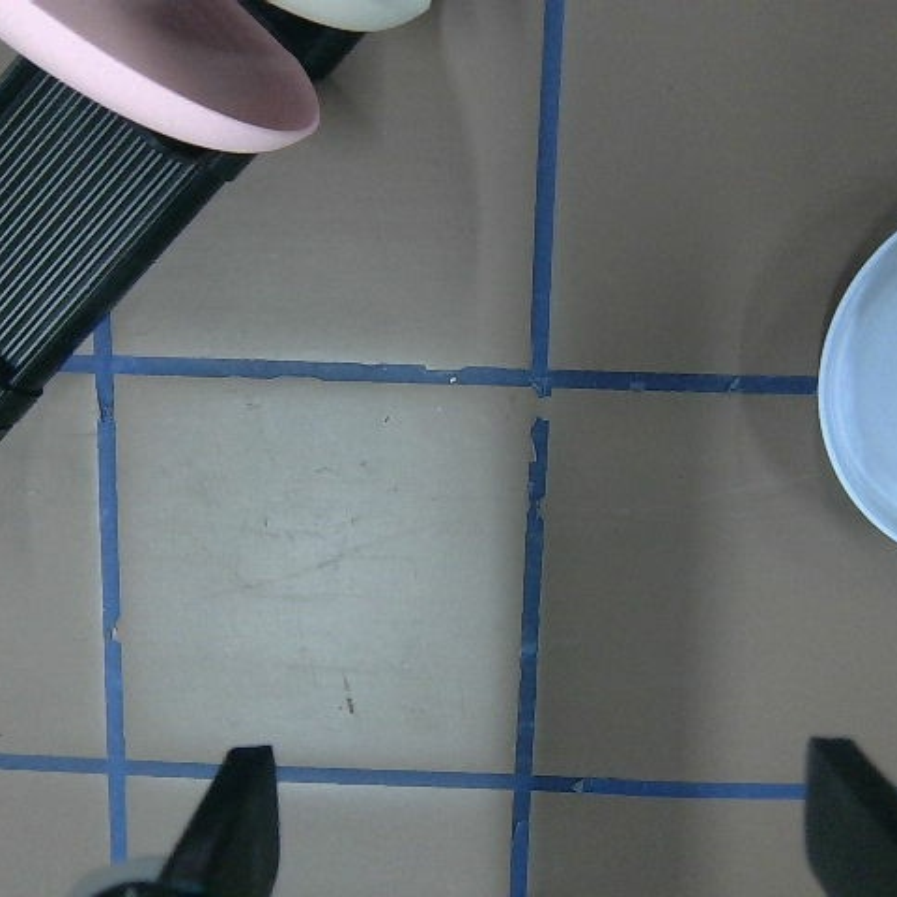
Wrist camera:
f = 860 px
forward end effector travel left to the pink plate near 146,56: 170 mm.
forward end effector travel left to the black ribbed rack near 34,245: 299 mm.
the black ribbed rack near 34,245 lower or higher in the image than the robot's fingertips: Higher.
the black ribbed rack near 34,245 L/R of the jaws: Left.
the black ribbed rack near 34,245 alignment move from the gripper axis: Left: 235 mm, up: 133 mm.
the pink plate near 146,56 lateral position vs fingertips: Left: 128 mm.
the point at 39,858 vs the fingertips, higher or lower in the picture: Lower.
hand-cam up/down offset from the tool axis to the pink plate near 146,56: Up: 183 mm.
